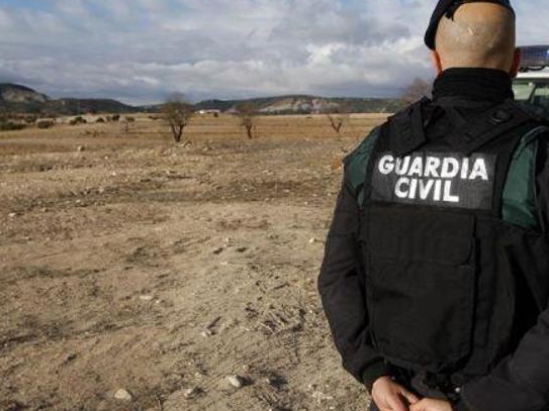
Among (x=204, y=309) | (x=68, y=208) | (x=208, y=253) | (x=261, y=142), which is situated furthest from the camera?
(x=261, y=142)

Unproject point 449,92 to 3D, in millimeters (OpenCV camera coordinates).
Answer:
(432, -280, 1780)

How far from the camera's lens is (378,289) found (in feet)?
6.03

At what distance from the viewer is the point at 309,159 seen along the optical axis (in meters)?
17.4

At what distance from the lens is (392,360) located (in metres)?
1.85

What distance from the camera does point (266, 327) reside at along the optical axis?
507cm

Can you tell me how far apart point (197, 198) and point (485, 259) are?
32.2 feet

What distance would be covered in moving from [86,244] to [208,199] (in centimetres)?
362

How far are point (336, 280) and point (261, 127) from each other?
72.8 metres

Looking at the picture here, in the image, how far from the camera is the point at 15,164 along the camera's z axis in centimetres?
1628

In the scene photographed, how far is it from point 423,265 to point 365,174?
1.01 ft

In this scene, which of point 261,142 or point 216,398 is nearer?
point 216,398

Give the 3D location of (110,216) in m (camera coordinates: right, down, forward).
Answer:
(-2.08, 0.14, 9.46)

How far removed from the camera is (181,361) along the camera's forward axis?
453cm

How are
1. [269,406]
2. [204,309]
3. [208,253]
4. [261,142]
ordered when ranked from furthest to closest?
[261,142] → [208,253] → [204,309] → [269,406]

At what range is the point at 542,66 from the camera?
21.5 ft

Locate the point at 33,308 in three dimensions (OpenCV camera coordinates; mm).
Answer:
(-1777, 764, 5543)

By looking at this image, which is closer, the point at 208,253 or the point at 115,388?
the point at 115,388

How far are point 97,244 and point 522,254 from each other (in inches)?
258

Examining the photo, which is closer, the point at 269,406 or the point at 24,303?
the point at 269,406

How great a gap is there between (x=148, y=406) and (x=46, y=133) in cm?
4734

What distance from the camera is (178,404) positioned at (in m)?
4.00

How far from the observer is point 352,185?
1.96m
